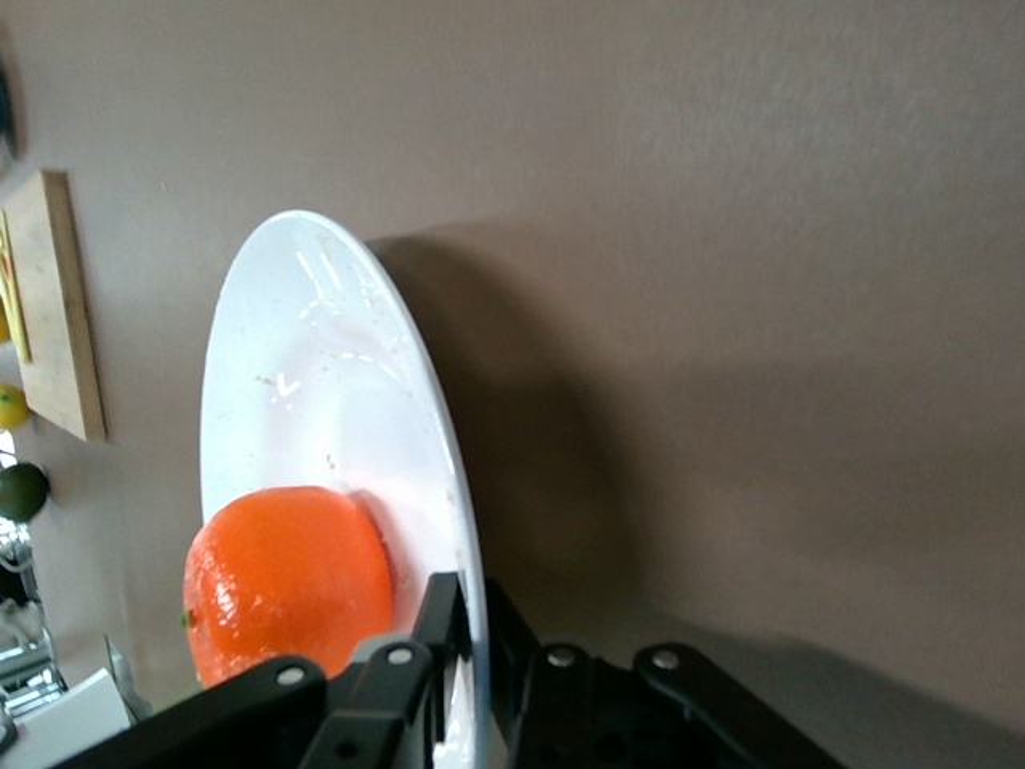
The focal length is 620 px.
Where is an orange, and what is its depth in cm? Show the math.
Location: (285, 569)
Edges: (185, 590), (390, 576)
Apparent size = sqrt((390 - 185)**2 + (590 - 576)**2) = 205 px
True size ~ 6.1 cm
Distance from the camera = focal length * true size / apparent size = 620 * 6.1 / 205 = 18.4 cm
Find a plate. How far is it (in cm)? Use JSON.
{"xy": [322, 391], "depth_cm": 22.7}
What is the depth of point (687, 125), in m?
0.135
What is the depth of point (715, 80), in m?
0.129
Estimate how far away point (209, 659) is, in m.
0.177
